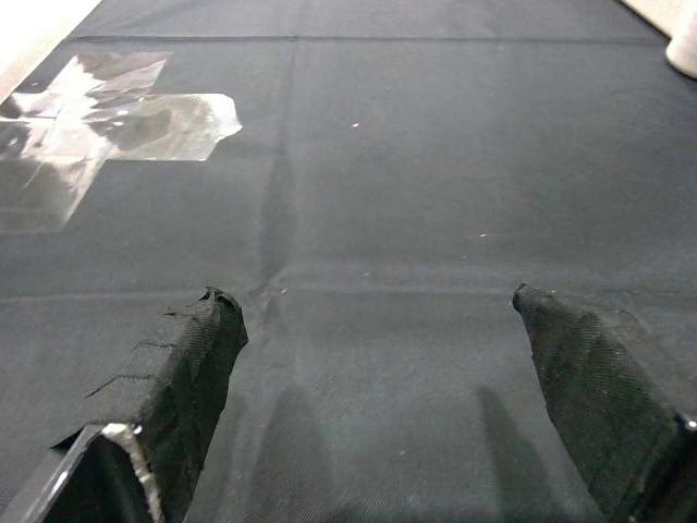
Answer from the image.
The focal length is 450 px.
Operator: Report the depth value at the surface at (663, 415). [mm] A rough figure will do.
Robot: Approximately 61 millimeters.
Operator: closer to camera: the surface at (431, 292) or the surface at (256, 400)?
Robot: Closer: the surface at (256, 400)
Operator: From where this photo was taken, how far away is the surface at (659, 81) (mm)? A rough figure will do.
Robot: Approximately 255 millimeters.
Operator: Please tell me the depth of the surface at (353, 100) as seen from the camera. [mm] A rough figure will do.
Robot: The surface at (353, 100) sits about 247 millimeters away.
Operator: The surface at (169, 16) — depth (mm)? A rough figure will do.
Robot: I'd estimate 334 millimeters.
